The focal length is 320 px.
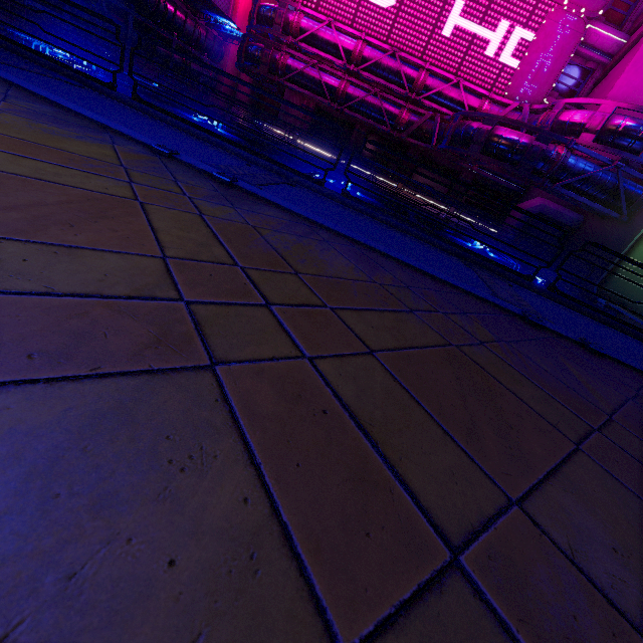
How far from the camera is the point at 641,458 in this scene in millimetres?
1955

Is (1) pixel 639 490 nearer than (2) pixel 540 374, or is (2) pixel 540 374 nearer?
(1) pixel 639 490

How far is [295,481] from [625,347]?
7445 millimetres

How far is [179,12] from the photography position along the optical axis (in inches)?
1045

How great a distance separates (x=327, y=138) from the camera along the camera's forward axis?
28.9 metres

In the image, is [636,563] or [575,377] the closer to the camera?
[636,563]

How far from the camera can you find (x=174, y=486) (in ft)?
2.62

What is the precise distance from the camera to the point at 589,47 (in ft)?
75.1

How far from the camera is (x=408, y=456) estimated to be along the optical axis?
47.3 inches

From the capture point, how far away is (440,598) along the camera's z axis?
2.69 feet

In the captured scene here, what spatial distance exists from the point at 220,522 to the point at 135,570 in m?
0.18

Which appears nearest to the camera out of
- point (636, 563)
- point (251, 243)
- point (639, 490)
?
point (636, 563)

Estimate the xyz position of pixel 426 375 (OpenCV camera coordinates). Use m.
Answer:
(0.58, 0.30, 1.79)

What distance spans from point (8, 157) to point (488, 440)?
3291mm

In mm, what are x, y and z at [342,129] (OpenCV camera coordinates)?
(440, -4112, 6871)

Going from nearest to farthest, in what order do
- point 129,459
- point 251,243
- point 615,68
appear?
point 129,459 → point 251,243 → point 615,68

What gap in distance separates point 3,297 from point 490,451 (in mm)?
1972

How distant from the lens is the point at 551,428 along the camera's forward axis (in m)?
1.83

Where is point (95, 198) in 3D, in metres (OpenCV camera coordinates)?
(-1.45, -0.79, 2.07)

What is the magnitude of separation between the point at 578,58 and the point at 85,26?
3408 centimetres

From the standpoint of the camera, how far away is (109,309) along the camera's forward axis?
4.08ft

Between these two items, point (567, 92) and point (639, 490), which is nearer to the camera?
point (639, 490)

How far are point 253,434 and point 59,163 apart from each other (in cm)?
263
